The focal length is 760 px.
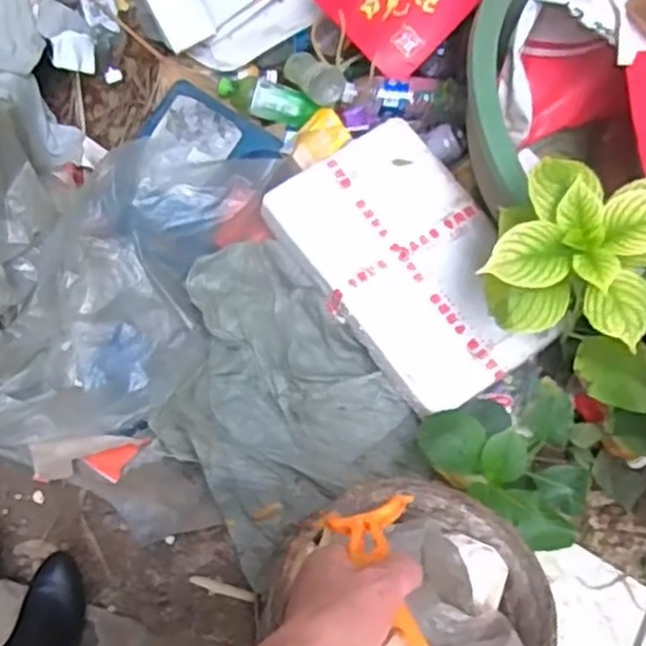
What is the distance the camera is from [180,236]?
3.944 ft

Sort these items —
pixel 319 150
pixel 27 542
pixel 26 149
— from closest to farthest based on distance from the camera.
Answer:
1. pixel 27 542
2. pixel 26 149
3. pixel 319 150

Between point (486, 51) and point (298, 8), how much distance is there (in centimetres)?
36.3

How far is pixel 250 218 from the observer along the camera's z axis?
1228 millimetres

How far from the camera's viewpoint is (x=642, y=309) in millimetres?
914

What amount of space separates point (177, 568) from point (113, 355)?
1.128ft

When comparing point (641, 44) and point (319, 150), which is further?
point (319, 150)

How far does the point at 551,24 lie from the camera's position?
1.233m

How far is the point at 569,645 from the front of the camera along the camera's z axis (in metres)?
1.093

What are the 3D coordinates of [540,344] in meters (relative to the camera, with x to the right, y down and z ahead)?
(0.312, 0.034, 1.159)

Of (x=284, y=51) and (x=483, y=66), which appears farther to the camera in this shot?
(x=284, y=51)

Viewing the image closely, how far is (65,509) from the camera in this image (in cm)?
109.6

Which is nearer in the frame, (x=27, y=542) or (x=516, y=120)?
(x=27, y=542)

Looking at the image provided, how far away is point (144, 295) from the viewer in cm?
120.7

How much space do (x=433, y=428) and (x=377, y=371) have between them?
162 millimetres

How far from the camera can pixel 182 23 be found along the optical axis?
1.281 m

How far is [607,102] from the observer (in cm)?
126.4

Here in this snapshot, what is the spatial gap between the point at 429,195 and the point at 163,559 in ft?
2.246

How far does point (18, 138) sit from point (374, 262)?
1.898 ft

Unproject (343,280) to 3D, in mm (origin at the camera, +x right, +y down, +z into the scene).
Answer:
(27, -61, 1164)

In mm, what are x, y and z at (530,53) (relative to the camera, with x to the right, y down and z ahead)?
(309, -406, 1244)

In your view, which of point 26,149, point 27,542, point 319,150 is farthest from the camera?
point 319,150

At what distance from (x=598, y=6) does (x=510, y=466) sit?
0.633 metres
